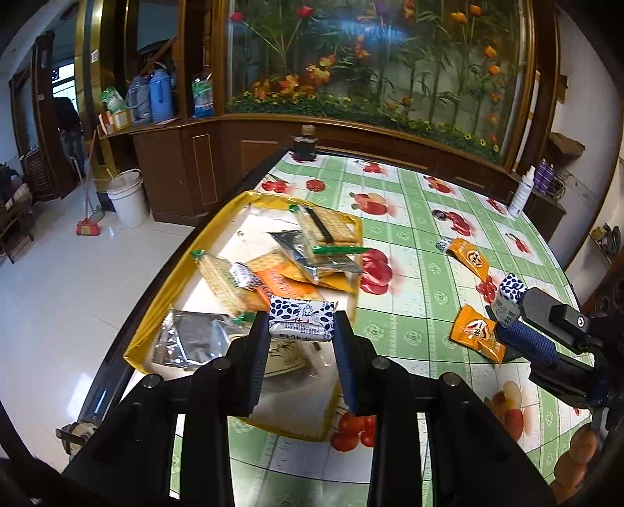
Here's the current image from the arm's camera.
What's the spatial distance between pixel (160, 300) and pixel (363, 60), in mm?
approx. 1349 millimeters
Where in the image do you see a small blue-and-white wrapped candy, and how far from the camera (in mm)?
(302, 323), 117 millimeters
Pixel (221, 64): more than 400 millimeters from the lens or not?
yes
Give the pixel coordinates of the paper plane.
not in this picture
